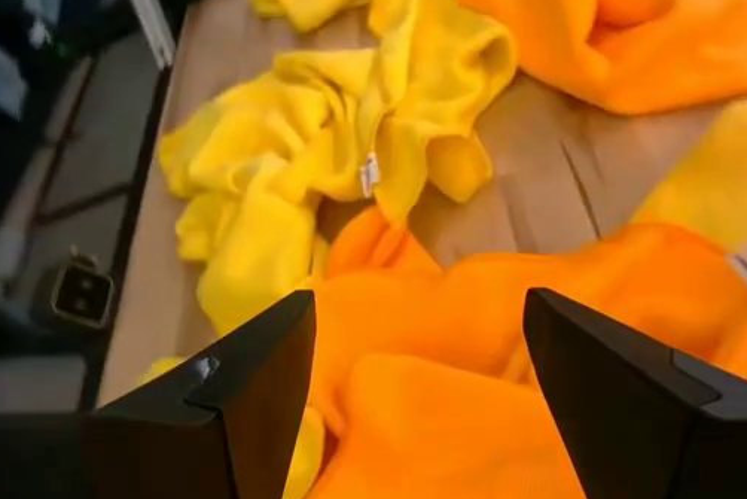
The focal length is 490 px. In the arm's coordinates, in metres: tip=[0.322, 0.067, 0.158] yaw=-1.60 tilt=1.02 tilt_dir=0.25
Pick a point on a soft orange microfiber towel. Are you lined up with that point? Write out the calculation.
Soft orange microfiber towel: at (652, 39)
Spot straight below the gripper: (534, 429)
Error right in the picture ≈ 0.100 m
Error up in the picture ≈ 0.197 m
Picture right, in the arm's axes = (cos(yaw), sin(yaw)) = (cos(-1.60), sin(-1.60)) = (-0.029, -1.000)
Picture up, in the arm's axes = (-sin(yaw), cos(yaw)) = (1.000, -0.029)
Move = error right · picture right + error up · picture up = 0.100 · (-0.029, -1.000) + 0.197 · (1.000, -0.029) = (0.194, -0.106) m
Target = tip + move = (0.322, 0.067) + (0.194, -0.106) = (0.516, -0.039) m
Distance to move = √(0.194² + (-0.106)²) = 0.221 m
Lined up (within 0.02 m)? 0.221 ≥ 0.02, so no
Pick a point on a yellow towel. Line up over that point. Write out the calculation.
Yellow towel: at (375, 109)
Spot straight below the gripper: (534, 429)
Error right in the picture ≈ -0.072 m
Error up in the picture ≈ 0.214 m
Picture right, in the arm's axes = (cos(yaw), sin(yaw)) = (cos(-1.60), sin(-1.60)) = (-0.029, -1.000)
Picture up, in the arm's axes = (-sin(yaw), cos(yaw)) = (1.000, -0.029)
Move = error right · picture right + error up · picture up = -0.072 · (-0.029, -1.000) + 0.214 · (1.000, -0.029) = (0.216, 0.066) m
Target = tip + move = (0.322, 0.067) + (0.216, 0.066) = (0.538, 0.133) m
Distance to move = √(0.216² + 0.066²) = 0.226 m
Lined up before moving (within 0.02 m)? 0.226 ≥ 0.02, so no
